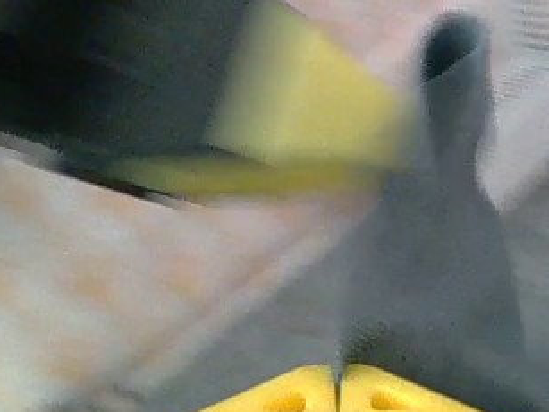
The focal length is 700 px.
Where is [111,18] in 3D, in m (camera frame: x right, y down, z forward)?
(-0.038, -0.044, 0.165)

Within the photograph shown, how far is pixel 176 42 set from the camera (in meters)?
0.162

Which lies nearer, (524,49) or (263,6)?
(263,6)

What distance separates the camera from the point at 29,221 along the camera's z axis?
28.24 inches

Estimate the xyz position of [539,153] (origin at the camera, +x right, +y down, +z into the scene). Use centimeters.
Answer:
(24.8, -4.9, 63.4)

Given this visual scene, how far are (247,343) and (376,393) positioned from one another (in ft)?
2.076

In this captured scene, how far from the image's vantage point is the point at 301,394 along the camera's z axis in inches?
3.34

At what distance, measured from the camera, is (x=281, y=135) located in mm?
157

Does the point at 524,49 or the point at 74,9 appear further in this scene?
the point at 524,49

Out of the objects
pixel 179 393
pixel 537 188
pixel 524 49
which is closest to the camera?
pixel 537 188

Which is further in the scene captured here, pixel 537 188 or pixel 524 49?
pixel 524 49

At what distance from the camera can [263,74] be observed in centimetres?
15.7

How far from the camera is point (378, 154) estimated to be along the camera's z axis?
164 millimetres

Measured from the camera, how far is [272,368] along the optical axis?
66.1cm

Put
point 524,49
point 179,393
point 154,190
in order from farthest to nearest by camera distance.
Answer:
1. point 524,49
2. point 179,393
3. point 154,190

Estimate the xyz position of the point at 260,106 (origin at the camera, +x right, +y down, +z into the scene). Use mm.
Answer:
(-3, -22, 157)

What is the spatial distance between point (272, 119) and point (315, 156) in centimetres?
1.3

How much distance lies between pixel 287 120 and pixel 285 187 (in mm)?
21

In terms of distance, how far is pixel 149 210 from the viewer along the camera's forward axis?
2.503 ft

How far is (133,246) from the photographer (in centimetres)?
77.0

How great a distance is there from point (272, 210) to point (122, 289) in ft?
0.610

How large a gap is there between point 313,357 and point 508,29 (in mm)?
473
